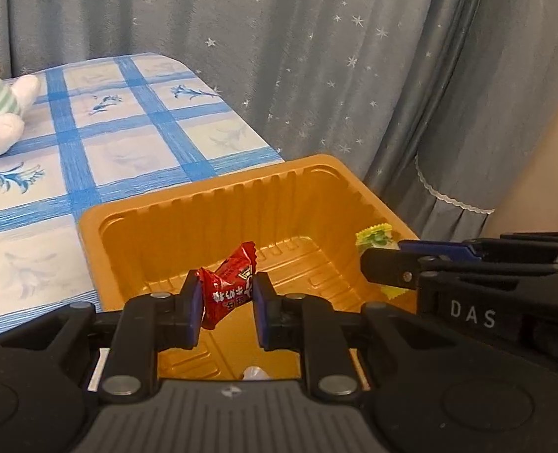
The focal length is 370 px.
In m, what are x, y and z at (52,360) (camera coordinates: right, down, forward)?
(-0.045, 0.029, 0.062)

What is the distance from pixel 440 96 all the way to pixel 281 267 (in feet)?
3.56

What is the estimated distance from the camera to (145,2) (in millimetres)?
535

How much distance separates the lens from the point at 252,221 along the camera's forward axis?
0.948 feet

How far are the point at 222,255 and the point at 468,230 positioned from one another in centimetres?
118.6

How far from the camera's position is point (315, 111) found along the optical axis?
1.02 meters

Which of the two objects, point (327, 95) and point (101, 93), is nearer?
point (101, 93)

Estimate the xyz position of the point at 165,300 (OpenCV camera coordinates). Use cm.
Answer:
(-3.2, 2.2, 10.2)

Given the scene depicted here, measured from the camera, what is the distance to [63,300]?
230mm

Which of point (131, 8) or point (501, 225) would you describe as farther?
point (501, 225)

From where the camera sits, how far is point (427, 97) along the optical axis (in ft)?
3.83

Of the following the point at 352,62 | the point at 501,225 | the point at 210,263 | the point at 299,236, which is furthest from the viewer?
the point at 501,225

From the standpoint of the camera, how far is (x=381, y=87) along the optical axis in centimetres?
96.0

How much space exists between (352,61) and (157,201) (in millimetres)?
843

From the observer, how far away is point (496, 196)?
44.36 inches

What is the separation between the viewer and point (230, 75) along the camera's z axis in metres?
0.73

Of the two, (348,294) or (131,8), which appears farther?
(131,8)

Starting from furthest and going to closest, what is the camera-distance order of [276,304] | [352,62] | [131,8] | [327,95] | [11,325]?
1. [327,95]
2. [352,62]
3. [131,8]
4. [11,325]
5. [276,304]

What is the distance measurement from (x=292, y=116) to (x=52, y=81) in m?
0.71

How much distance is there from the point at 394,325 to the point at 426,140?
1260 millimetres

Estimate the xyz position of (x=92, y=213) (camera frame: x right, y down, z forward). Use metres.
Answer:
(-0.118, -0.006, 0.214)

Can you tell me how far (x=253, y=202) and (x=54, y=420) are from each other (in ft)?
0.79

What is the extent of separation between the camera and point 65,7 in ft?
1.36
